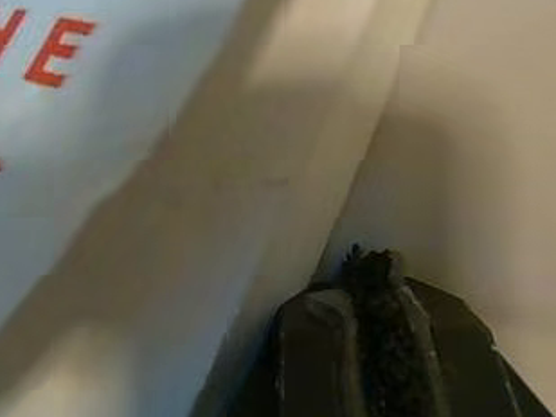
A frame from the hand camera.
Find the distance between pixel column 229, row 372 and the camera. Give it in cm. around 8.6 cm
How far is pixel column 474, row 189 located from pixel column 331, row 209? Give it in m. around 0.020 m
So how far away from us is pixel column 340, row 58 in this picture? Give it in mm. around 93 mm
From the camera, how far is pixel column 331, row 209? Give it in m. around 0.101 m
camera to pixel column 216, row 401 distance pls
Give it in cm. around 8.5 cm
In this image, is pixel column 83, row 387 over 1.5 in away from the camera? yes
